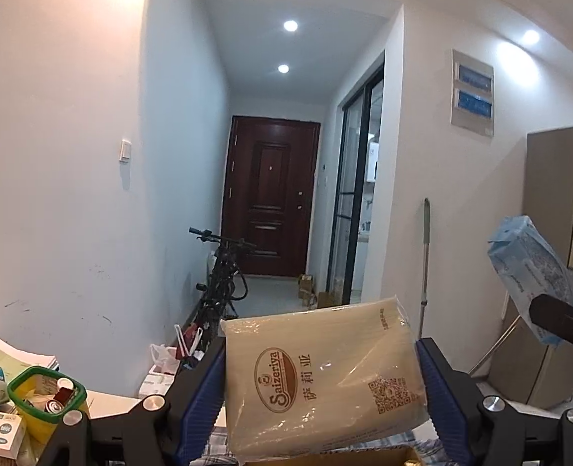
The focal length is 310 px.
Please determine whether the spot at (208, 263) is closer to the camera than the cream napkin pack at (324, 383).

No.

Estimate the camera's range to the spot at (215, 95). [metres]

2.76 m.

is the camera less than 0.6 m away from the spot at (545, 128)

No.

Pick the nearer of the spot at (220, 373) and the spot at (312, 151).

The spot at (220, 373).

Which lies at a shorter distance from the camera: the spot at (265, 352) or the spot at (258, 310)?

The spot at (265, 352).

